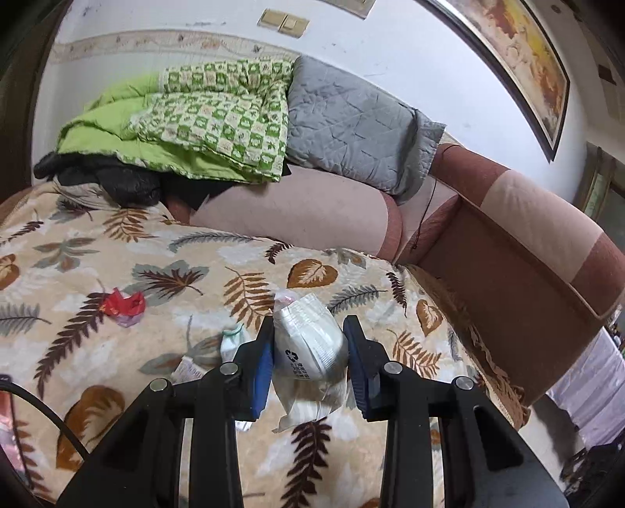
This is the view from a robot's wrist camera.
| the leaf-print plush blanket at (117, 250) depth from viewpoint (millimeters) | 379 |
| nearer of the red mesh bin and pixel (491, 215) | not visible |
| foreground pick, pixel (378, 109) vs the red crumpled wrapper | red crumpled wrapper |
